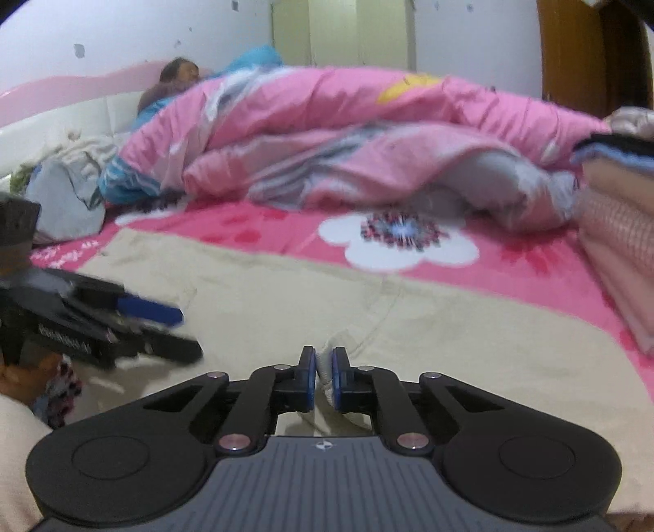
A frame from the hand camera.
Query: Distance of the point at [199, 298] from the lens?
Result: around 287mm
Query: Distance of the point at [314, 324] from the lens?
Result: around 240mm
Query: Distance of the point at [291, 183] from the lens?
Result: around 539mm
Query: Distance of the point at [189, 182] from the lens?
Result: around 571mm
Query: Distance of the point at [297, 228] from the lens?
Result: around 477mm
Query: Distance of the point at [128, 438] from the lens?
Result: around 49mm
